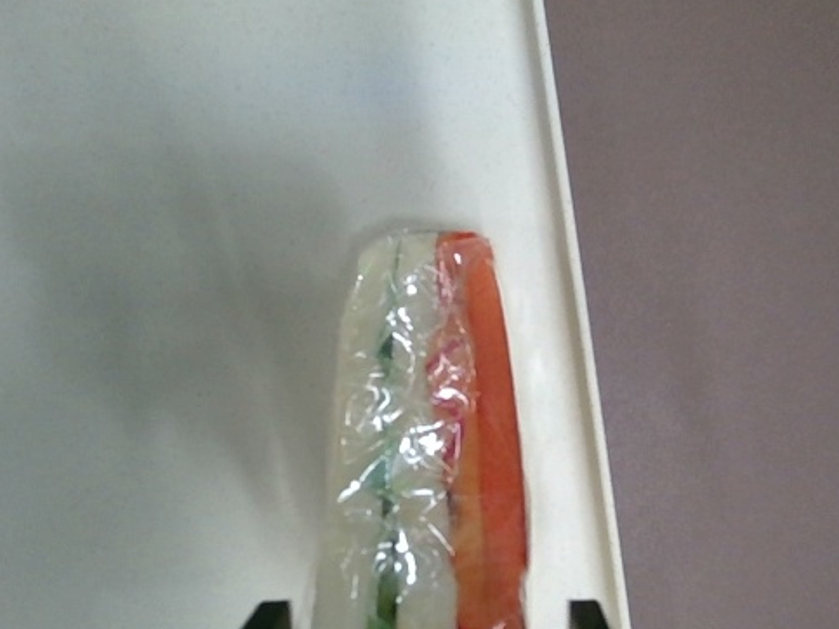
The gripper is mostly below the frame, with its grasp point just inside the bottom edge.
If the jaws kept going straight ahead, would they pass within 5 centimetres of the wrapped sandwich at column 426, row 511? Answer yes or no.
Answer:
yes
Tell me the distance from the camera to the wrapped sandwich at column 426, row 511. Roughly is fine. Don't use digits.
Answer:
fifteen centimetres
